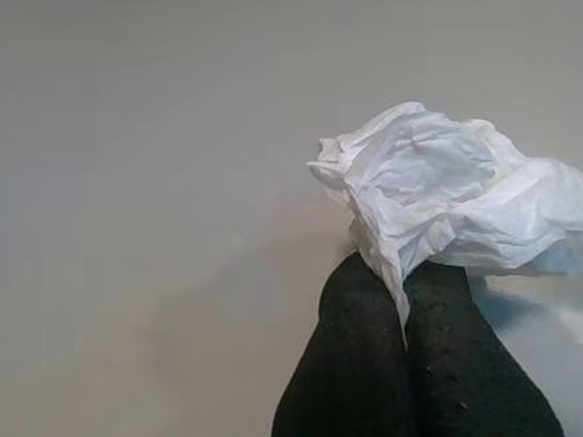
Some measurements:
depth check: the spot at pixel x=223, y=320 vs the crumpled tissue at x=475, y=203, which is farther spot at pixel x=223, y=320
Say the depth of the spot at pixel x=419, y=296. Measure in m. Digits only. 0.081
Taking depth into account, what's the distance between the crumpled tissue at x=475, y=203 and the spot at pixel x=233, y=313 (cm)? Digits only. 6.6
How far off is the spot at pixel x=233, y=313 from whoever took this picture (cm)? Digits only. 13.5
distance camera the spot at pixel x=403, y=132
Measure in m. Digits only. 0.102
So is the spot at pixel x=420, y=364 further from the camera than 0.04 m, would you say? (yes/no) Yes
